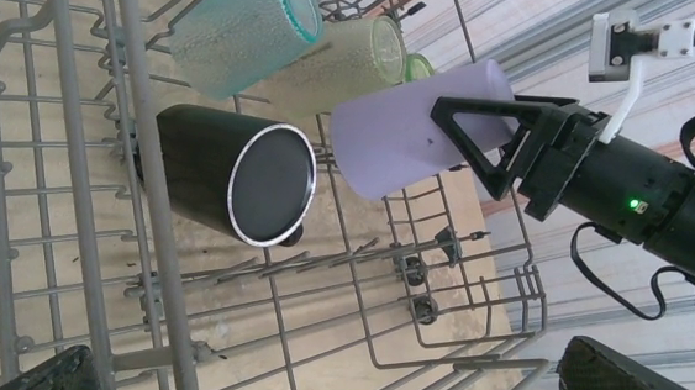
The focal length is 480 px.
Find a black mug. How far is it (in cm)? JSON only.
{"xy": [240, 170], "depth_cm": 27.9}
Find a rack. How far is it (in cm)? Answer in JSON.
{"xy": [20, 226], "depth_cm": 30.0}
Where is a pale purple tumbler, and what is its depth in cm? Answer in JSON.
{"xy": [390, 146], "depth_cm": 36.3}
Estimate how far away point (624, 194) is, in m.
0.287
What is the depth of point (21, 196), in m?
0.305
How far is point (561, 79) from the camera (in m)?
0.847
